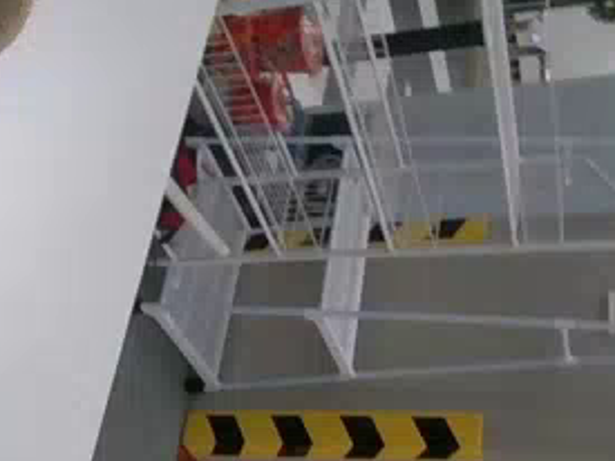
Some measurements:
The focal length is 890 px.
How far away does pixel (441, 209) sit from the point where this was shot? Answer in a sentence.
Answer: Pixel (441, 209) sits about 2.62 meters away.
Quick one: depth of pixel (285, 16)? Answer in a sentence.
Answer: The depth is 1.67 meters.
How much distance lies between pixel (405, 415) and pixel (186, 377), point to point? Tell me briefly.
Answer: Looks like 0.62 meters.
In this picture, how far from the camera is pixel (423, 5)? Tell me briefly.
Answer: Roughly 6.05 meters from the viewpoint.
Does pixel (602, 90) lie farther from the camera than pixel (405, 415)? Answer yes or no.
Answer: yes
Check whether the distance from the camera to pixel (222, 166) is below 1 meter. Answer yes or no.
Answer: no
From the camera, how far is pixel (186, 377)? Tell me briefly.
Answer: Maybe 2.40 meters.
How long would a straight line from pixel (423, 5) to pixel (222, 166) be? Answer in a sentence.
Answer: It's about 3.97 meters.
